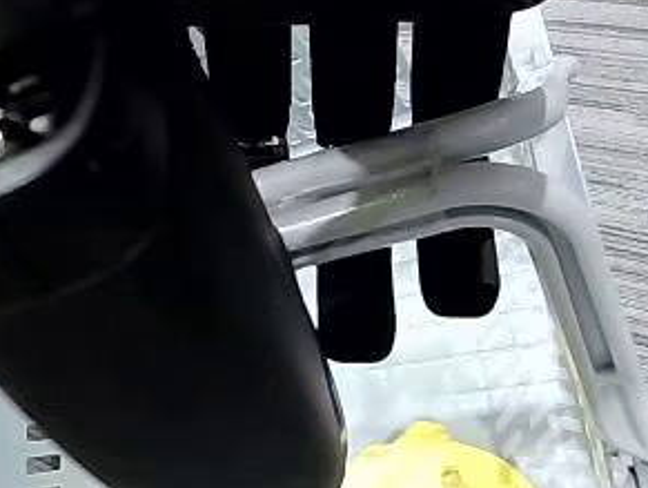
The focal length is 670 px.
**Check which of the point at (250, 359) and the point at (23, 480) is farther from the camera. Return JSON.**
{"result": "point at (23, 480)"}

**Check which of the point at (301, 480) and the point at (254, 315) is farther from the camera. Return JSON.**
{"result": "point at (301, 480)"}

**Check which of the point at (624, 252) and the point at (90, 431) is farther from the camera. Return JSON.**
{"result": "point at (624, 252)"}

